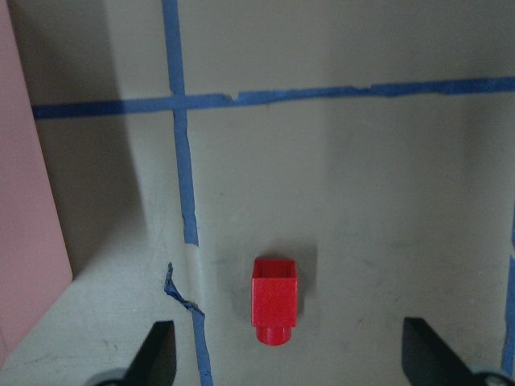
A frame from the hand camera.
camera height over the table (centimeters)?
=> approximately 26.2 cm
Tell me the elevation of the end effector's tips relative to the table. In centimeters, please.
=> approximately 11.8 cm
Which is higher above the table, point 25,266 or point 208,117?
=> point 25,266
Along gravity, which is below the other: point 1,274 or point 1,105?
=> point 1,105
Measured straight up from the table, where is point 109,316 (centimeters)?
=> approximately 0.0 cm
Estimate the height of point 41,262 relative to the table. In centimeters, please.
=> approximately 3.8 cm
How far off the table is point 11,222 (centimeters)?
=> approximately 5.6 cm
